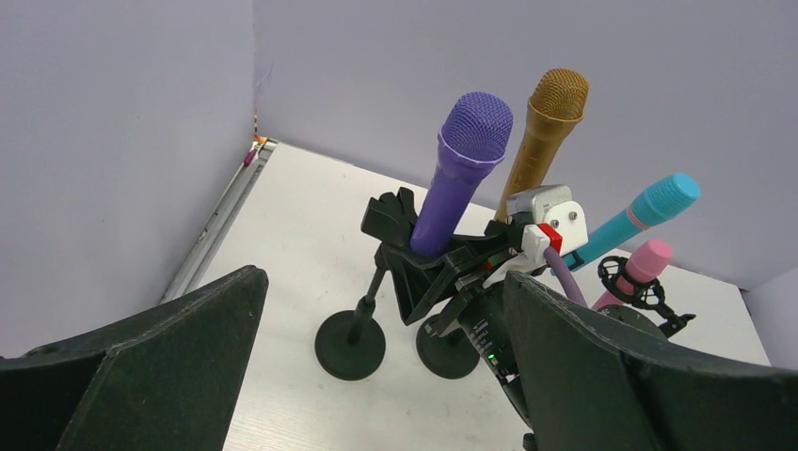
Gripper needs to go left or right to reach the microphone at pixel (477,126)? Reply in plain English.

The microphone at pixel (477,126) is positioned to the gripper's right.

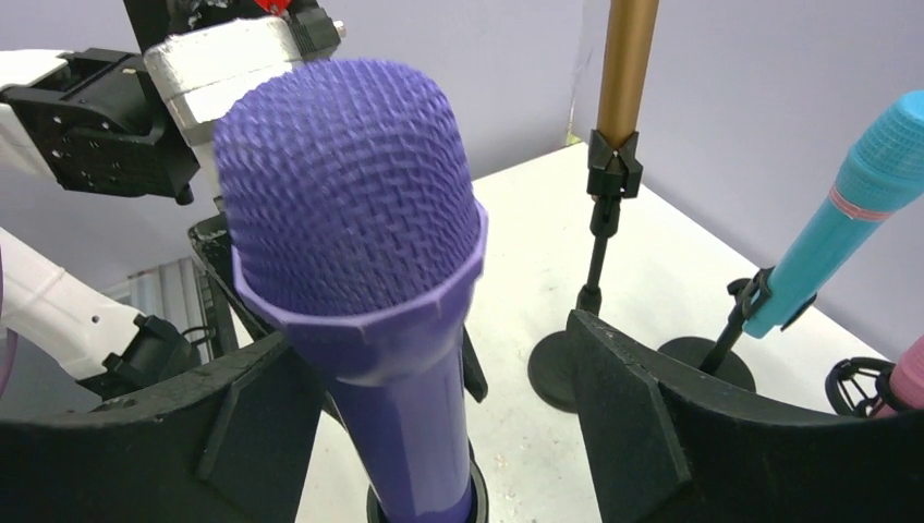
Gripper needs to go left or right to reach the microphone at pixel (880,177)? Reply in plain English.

The microphone at pixel (880,177) is positioned to the gripper's right.

